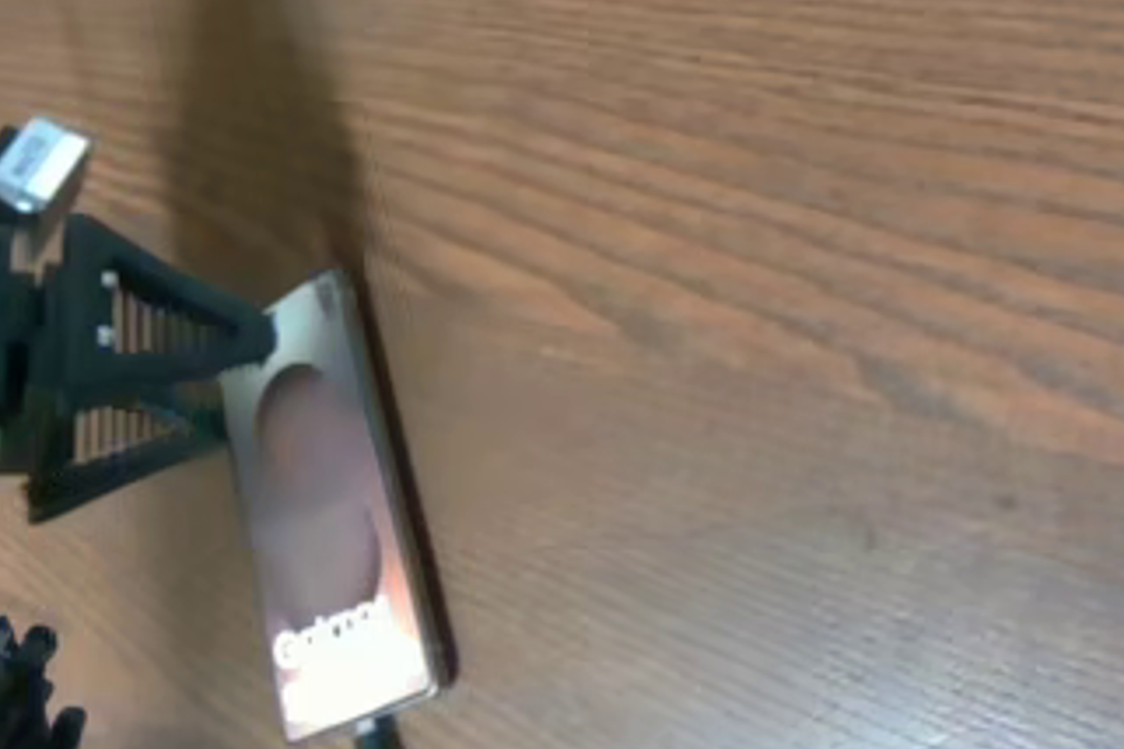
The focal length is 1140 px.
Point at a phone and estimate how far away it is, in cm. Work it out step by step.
Location: (351, 621)
Edge pixels: (278, 304), (369, 714)
Apparent span = sqrt((369 - 278)^2 + (714 - 304)^2) = 420 px
True span: about 15.7 cm
Distance from the camera = focal length * true span / apparent span = 1140 * 15.7 / 420 = 42.6 cm
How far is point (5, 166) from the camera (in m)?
0.402
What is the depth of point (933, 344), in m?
0.312
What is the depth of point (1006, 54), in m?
0.317
